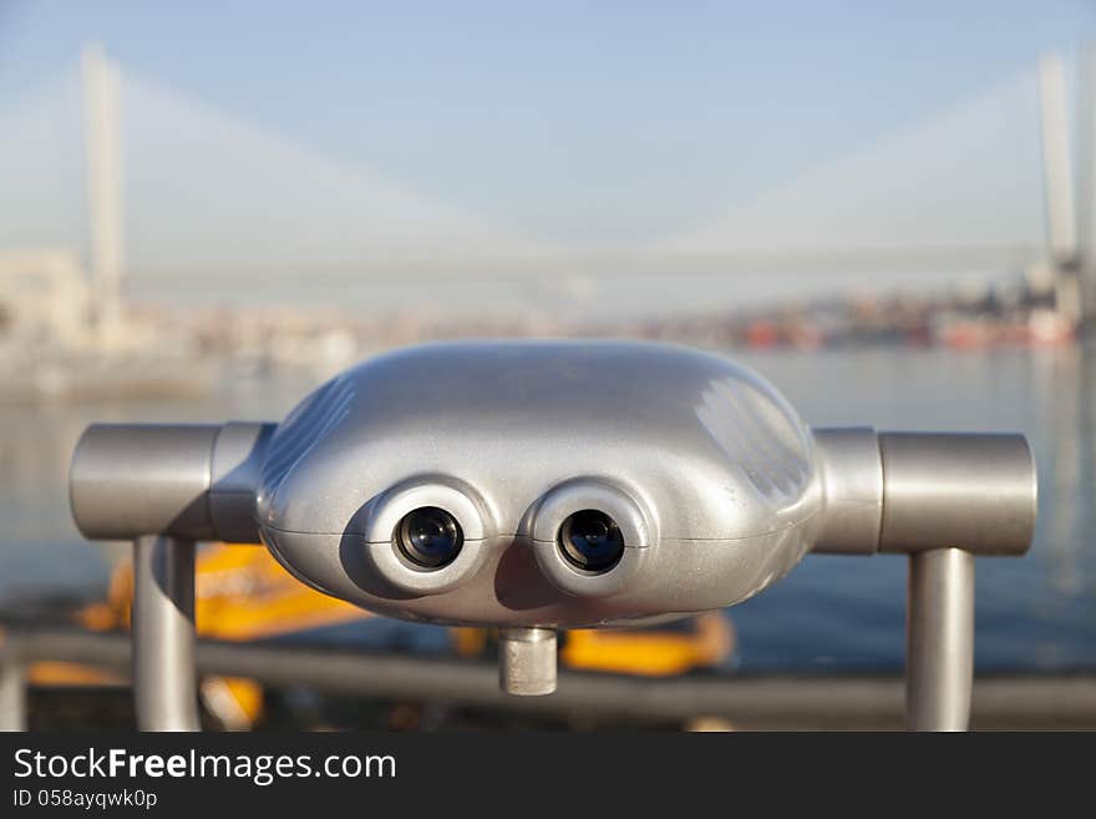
(1) For the metal support pole at (x=165, y=635), is its width over 5 centimetres? Yes or no?
Solution: no
(2) Actual length of the coin-operated binoculars at (x=549, y=506), please. Round it.
Solution: Around 41 centimetres, longest side.
(3) Find the depth of the coin-operated binoculars at (x=549, y=506). Round it.
Solution: Close to 76 centimetres.
